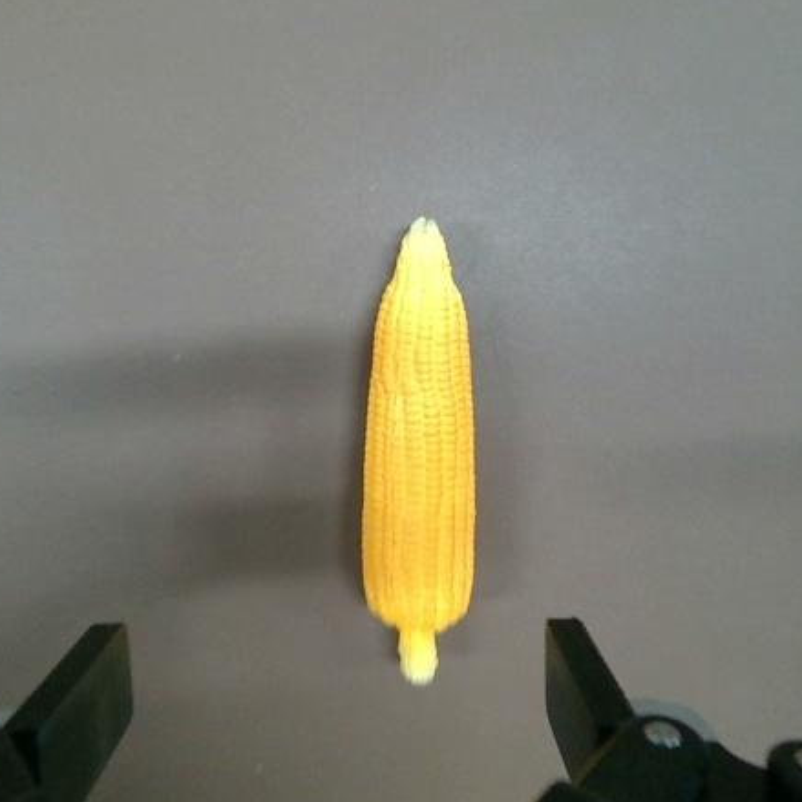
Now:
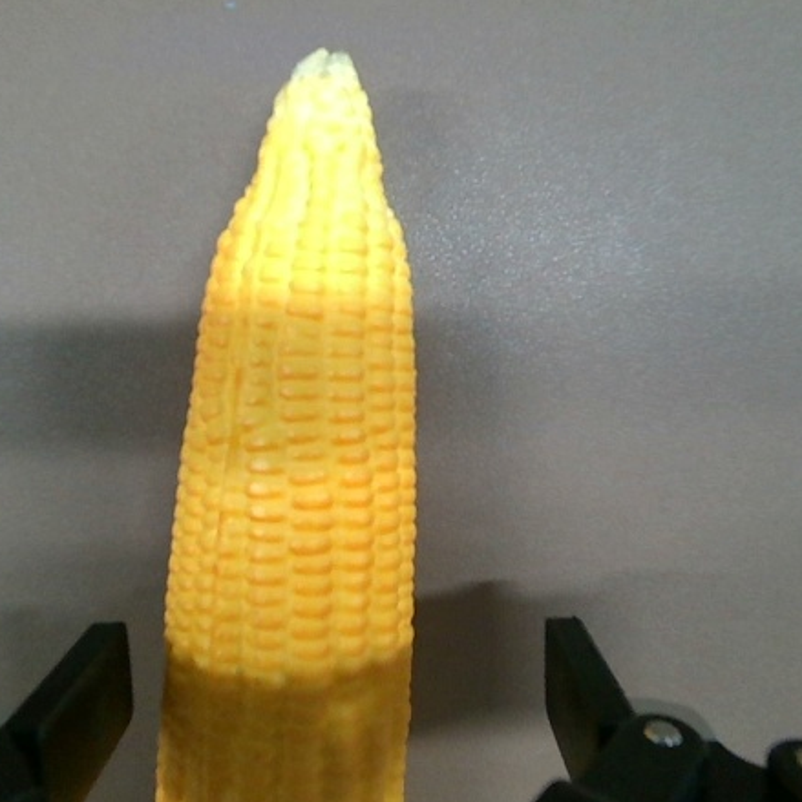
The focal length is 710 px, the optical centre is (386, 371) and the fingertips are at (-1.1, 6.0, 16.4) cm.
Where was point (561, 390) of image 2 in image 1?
[542, 363]
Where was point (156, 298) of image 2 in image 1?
[342, 329]
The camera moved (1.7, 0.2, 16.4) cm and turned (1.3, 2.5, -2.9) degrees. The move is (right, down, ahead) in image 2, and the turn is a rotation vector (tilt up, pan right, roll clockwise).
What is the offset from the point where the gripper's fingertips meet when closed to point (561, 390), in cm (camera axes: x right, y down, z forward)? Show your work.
Same point in image 1: (542, 363)
Lens distortion: small
Corrected for the turn = (542, 363) rotated by (-1.3, -2.5, 2.9) degrees = (510, 386)
Parallax in x = 510 - 561 = -51 px
Pixels from centre = 510 - 386 = 124 px
Depth = (focal length * move right - pixels from centre * move ahead) / parallax = (710 * 1.7 - 124 * 16.4) / (-51) = (1207 - 2033.6) / (-51) = -826.6 / (-51) = 16.2 cm
Right of the camera = (x - centre x) * depth / focal length = (561 - 386) * 16.2 / 710 = 4.0 cm
Down from the camera = (y - centre y) * depth / focal length = (390 - 371) * 16.2 / 710 = 0.4 cm
From the fingertips = (right, down, depth) - fingertips = (4.0, 0.4, 16.2) - (-1.1, 6.0, 16.4) = (5.1, -5.6, -0.2) cm
Between the fingers? no
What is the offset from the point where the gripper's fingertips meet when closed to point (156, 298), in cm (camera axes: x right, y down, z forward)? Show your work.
Same point in image 1: (342, 329)
Lens distortion: small
Corrected for the turn = (342, 329) rotated by (-1.3, -2.5, 2.9) degrees = (313, 342)
Parallax in x = 313 - 156 = 157 px
Pixels from centre = 313 - 386 = -73 px
Depth = (focal length * move right - pixels from centre * move ahead) / parallax = (710 * 1.7 - (-73) * 16.4) / 157 = (1207 - (-1197.2)) / 157 = 2404.2 / 157 = 15.3 cm
Right of the camera = (x - centre x) * depth / focal length = (156 - 386) * 15.3 / 710 = -5.0 cm
Down from the camera = (y - centre y) * depth / focal length = (298 - 371) * 15.3 / 710 = -1.6 cm
From the fingertips = (right, down, depth) - fingertips = (-5.0, -1.6, 15.3) - (-1.1, 6.0, 16.4) = (-3.9, -7.6, -1.1) cm
Between the fingers? no
